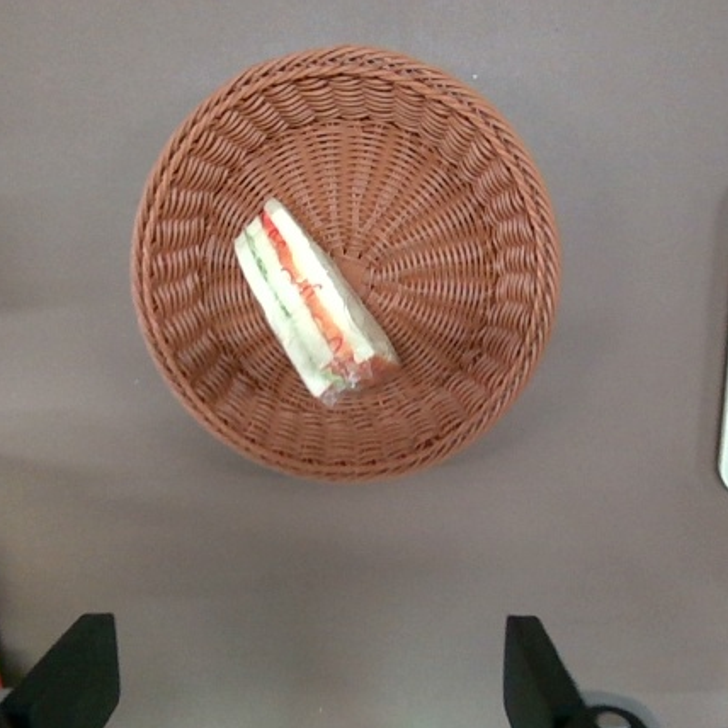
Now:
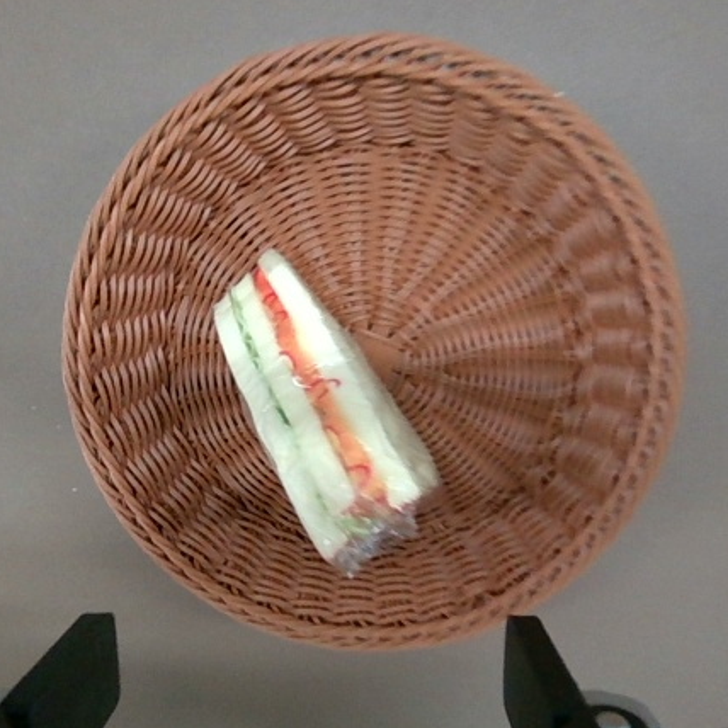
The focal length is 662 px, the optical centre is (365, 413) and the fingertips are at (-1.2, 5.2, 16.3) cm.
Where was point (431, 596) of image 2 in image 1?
[395, 443]
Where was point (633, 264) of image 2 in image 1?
[522, 200]
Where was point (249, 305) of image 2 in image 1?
[259, 238]
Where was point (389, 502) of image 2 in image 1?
[355, 359]
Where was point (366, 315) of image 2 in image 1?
[341, 243]
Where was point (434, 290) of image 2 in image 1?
[389, 223]
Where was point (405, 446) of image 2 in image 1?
[367, 328]
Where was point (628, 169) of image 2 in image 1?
[515, 133]
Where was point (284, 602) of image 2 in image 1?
[292, 451]
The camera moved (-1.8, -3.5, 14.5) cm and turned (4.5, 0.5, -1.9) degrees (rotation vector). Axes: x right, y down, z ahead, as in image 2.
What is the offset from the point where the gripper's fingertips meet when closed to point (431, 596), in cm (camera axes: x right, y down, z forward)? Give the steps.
Match in image 1: (395, 443)
Lens distortion: small
Corrected for the turn = (395, 443) rotated by (-4.5, -0.5, 1.9) degrees = (388, 496)
Shift in y = 496 − 596 = -100 px
Pixels from centre = 496 − 413 = 83 px
Depth = (focal length × move down − pixels from centre × move ahead) / shift = (662 × (-3.5) − 83 × 14.5) / (-100) = (-2317 − 1203.5) / (-100) = -3520.5 / (-100) = 35.2 cm
Right of the camera = (x − centre x) × depth / focal length = (431 − 365) × 35.2 / 662 = 3.5 cm
Down from the camera = (y − centre y) × depth / focal length = (596 − 413) × 35.2 / 662 = 9.7 cm
Offset = (right, down, depth) − fingertips = (3.5, 9.7, 35.2) − (-1.2, 5.2, 16.3) = (4.7, 4.5, 18.9) cm
Between the fingers? no
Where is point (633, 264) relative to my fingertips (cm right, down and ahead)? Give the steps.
Match in image 1: (522, 200)
Lens distortion: small
Corrected for the turn = (522, 200) rotated by (-4.5, -0.5, 1.9) degrees = (519, 261)
Shift in x = 519 − 633 = -114 px
Pixels from centre = 519 − 365 = 154 px
Depth = (focal length × move right − pixels from centre × move ahead) / shift = (662 × (-1.8) − 154 × 14.5) / (-114) = (-1191.6 − 2233) / (-114) = -3424.6 / (-114) = 30.0 cm
Right of the camera = (x − centre x) × depth / focal length = (633 − 365) × 30.0 / 662 = 12.1 cm
Down from the camera = (y − centre y) × depth / focal length = (264 − 413) × 30.0 / 662 = -6.8 cm
Offset = (right, down, depth) − fingertips = (12.1, -6.8, 30.0) − (-1.2, 5.2, 16.3) = (13.3, -12.0, 13.7) cm
Between the fingers? no
